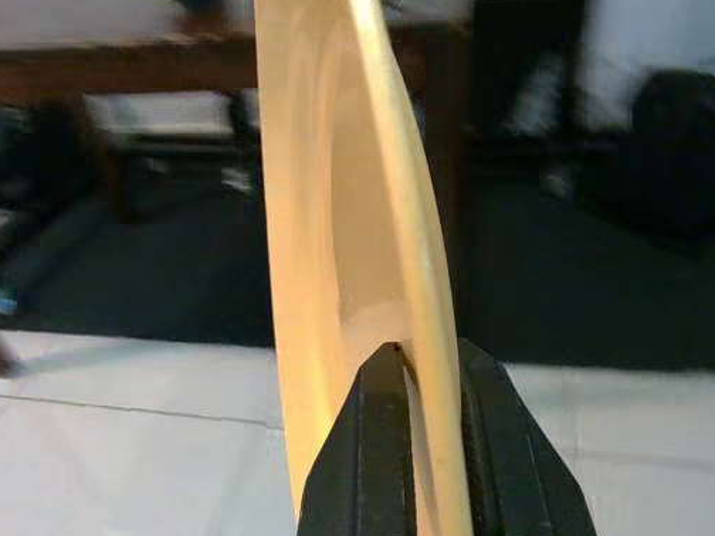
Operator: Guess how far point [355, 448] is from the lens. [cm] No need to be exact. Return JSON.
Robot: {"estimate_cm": 7}
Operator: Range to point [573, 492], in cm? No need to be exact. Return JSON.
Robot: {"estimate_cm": 7}
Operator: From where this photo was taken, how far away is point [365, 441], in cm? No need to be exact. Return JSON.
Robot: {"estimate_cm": 7}
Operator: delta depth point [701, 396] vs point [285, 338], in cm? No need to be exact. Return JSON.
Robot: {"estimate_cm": 75}
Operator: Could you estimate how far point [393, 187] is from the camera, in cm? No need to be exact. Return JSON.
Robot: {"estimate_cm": 7}
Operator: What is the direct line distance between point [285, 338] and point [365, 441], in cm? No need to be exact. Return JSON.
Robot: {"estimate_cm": 13}
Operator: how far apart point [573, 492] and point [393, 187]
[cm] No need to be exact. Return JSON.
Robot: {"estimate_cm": 4}
